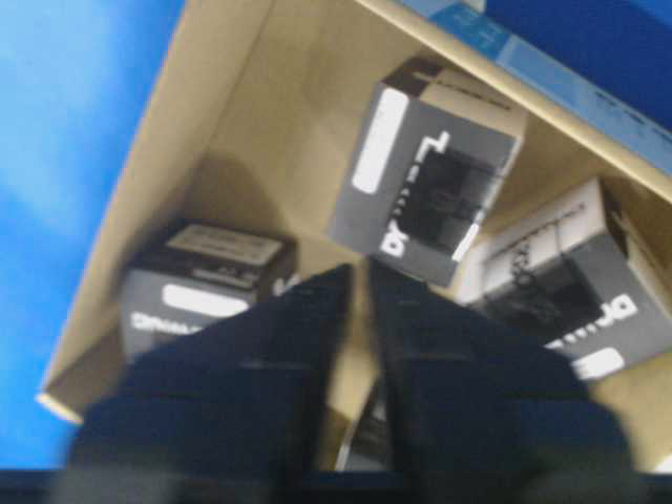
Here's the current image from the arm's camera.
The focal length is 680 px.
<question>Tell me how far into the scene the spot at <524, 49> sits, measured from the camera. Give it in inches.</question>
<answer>I'd estimate 8.9 inches.</answer>
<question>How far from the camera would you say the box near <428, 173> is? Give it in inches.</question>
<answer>Looks like 8.6 inches.</answer>
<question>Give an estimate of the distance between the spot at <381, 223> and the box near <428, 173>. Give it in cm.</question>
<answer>They're about 2.4 centimetres apart.</answer>
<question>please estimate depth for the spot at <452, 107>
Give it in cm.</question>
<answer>Estimated at 21.2 centimetres.</answer>
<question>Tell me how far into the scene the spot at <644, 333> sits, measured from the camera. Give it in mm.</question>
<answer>Looks like 218 millimetres.</answer>
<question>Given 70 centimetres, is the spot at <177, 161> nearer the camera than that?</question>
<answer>yep</answer>
